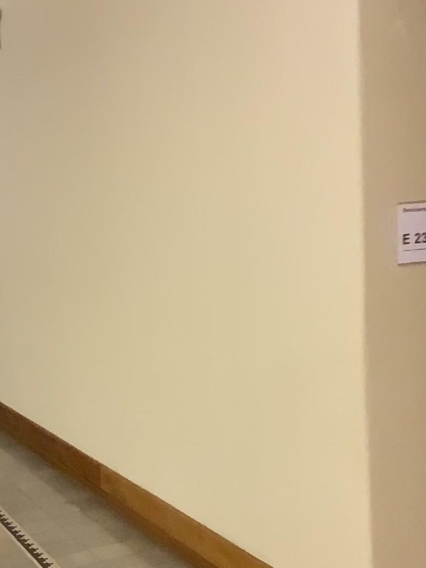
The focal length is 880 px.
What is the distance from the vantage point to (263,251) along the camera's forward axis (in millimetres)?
3587

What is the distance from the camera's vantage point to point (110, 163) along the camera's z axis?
4.84 m

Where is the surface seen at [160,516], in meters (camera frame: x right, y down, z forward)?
(-0.28, 1.23, 4.60)

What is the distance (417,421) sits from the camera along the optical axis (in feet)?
10.4

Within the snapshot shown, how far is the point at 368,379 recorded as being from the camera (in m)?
3.09

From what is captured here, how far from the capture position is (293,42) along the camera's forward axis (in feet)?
10.8

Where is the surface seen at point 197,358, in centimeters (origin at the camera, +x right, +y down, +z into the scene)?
(-7, 36, 417)

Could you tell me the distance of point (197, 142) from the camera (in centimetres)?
400

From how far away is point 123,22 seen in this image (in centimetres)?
460

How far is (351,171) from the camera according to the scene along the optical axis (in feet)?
10.1

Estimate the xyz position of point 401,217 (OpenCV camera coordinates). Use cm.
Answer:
(65, -23, 310)

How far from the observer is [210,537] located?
416 centimetres
